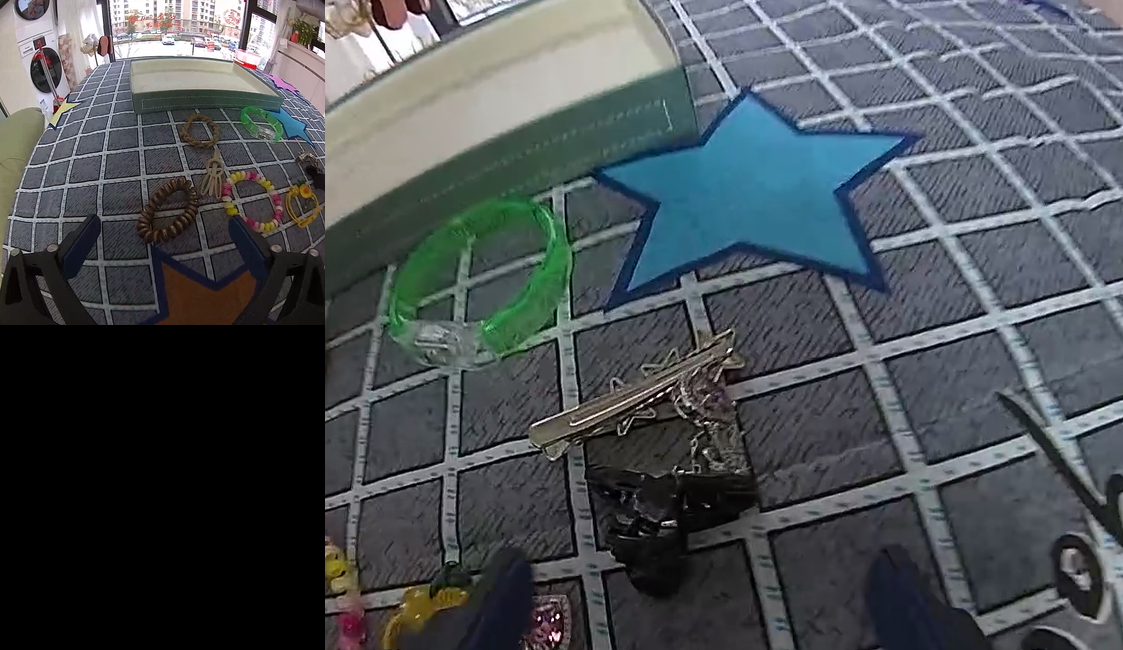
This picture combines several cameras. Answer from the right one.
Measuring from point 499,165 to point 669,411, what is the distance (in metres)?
0.131

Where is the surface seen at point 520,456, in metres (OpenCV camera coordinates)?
(-0.059, 0.037, 0.150)

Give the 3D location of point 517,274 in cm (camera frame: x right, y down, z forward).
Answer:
(-7.6, -2.0, 19.8)

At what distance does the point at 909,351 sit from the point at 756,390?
1.76 inches

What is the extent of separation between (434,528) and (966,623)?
5.63 inches

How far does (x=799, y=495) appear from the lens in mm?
130

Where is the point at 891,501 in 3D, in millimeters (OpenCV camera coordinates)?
(41, 42, 126)

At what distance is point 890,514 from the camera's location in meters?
0.124

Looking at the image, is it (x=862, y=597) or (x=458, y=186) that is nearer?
(x=862, y=597)

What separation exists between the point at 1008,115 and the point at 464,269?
239 mm

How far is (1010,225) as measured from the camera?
174 millimetres

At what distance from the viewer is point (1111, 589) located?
0.101m

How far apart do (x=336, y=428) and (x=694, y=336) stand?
0.143 metres

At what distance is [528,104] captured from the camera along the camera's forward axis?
0.922 feet

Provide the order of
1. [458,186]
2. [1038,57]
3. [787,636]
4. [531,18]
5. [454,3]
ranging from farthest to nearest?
[454,3]
[531,18]
[1038,57]
[458,186]
[787,636]

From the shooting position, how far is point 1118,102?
21.5 centimetres

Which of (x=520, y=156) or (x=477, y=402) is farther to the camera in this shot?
(x=520, y=156)

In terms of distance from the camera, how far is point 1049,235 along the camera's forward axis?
6.62 inches

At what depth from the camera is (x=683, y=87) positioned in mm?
210

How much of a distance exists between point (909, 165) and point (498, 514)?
18.4 cm

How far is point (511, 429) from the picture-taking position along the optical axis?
0.515 feet

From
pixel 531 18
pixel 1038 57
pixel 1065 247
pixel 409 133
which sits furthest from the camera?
pixel 531 18

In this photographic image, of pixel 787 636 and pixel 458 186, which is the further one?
pixel 458 186
